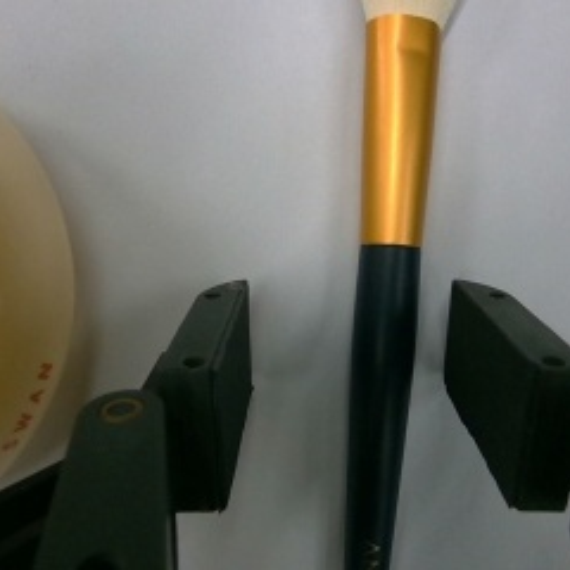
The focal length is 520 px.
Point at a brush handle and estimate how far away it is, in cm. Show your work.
Location: (390, 262)
Edge pixels: (350, 405), (406, 409)
Apparent span = √((406 − 350)² + (409 − 405)²) = 56 px
Actual span ≈ 1.2 cm
Depth = focal length × actual span ÷ apparent span = 520 × 1.2 ÷ 56 = 11.1 cm
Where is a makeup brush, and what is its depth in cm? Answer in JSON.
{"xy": [388, 103], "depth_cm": 10.2}
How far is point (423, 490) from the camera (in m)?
0.113
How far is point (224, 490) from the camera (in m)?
0.072
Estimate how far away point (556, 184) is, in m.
0.112
